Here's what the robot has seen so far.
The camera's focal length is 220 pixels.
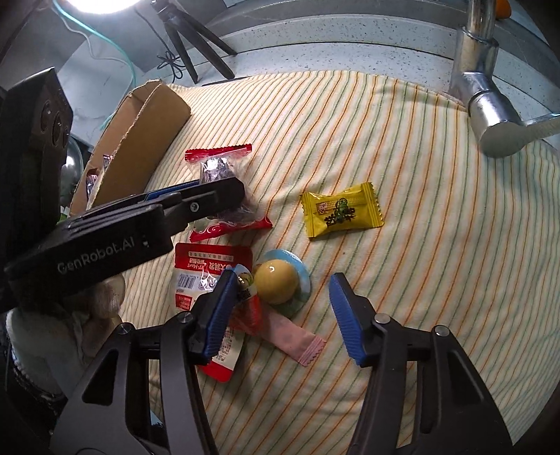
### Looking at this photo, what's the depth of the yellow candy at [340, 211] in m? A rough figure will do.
That's 0.12 m.

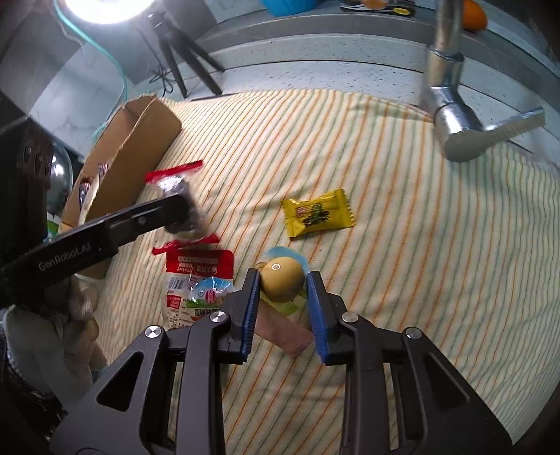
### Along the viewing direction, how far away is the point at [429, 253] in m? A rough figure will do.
About 0.12 m.

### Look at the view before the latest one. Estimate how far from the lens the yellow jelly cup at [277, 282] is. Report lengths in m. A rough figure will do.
Around 0.12 m.

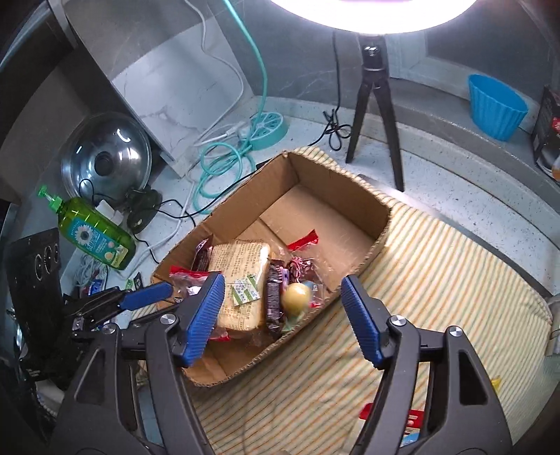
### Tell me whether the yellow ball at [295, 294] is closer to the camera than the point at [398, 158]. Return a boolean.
true

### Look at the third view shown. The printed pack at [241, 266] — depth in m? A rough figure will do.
It's about 0.23 m away.

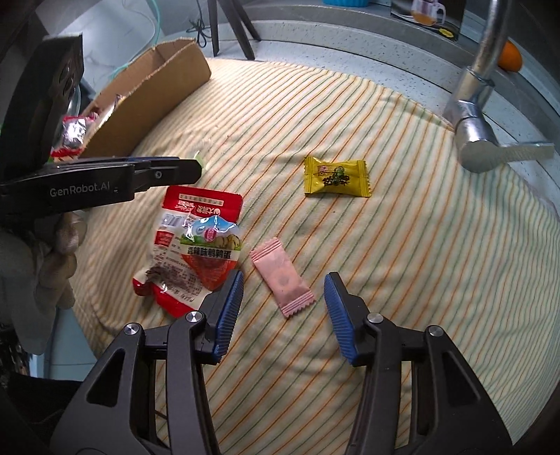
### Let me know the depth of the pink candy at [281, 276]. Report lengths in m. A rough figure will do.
About 0.14 m.

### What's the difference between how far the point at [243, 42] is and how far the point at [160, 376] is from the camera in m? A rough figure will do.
Just about 0.15 m.

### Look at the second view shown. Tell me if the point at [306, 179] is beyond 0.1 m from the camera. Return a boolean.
true

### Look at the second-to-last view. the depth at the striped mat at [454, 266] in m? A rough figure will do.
0.18 m or so.

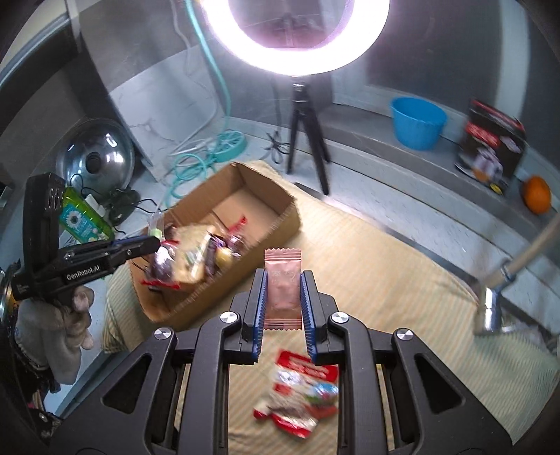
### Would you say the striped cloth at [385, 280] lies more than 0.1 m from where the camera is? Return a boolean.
true

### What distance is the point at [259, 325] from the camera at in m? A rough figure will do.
I'd estimate 0.08 m.

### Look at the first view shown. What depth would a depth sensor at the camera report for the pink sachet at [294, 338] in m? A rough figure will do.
Approximately 0.12 m.

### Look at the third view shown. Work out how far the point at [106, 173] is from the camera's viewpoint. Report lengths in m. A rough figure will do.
I'd say 0.45 m.

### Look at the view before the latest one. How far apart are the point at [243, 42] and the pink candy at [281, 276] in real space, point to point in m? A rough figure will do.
roughly 0.37 m

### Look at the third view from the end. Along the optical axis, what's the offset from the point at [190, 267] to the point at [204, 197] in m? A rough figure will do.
by 0.16 m

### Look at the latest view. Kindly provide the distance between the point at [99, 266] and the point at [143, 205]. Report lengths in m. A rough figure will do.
Straight line: 0.47 m.

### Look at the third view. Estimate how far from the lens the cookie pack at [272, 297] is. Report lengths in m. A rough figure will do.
Its depth is about 0.19 m.

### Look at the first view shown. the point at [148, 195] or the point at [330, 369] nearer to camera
It's the point at [330, 369].

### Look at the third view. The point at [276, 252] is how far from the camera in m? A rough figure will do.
Looks like 0.27 m.

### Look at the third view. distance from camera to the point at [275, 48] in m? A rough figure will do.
The point at [275, 48] sits about 0.35 m away.

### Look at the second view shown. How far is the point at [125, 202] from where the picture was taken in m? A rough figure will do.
Approximately 0.22 m.

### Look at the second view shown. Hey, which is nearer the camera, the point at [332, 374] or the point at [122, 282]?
The point at [332, 374] is in front.

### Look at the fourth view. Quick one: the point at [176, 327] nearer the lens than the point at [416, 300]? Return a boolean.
true

